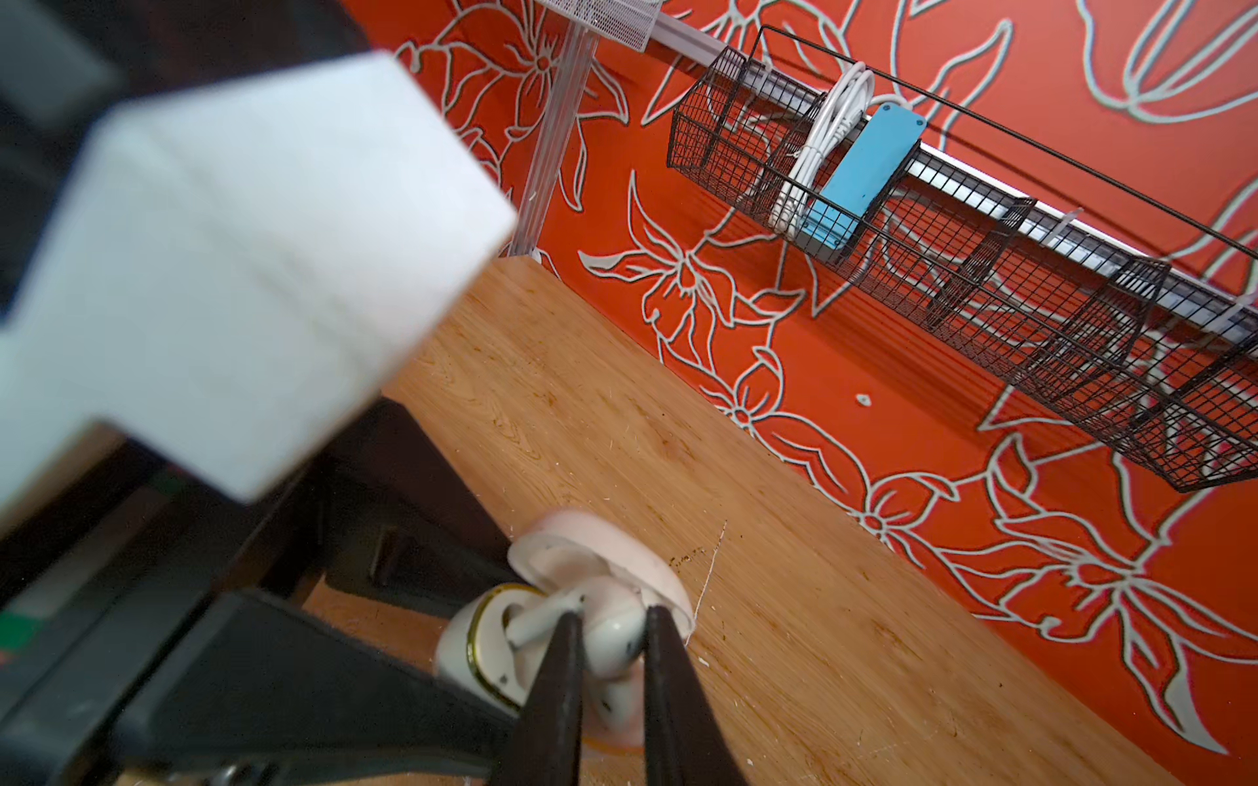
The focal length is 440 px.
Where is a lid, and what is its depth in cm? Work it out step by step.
Position in the image: (574, 547)
Opposite edges: (520, 537), (685, 591)
Apparent size = sqrt((685 - 520)^2 + (591 - 537)^2) = 174 px
Real size: about 4.5 cm
Distance = focal length * real size / apparent size = 440 * 4.5 / 174 = 11.4 cm
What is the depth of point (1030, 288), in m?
0.48
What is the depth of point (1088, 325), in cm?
46.7
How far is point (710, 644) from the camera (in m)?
0.40
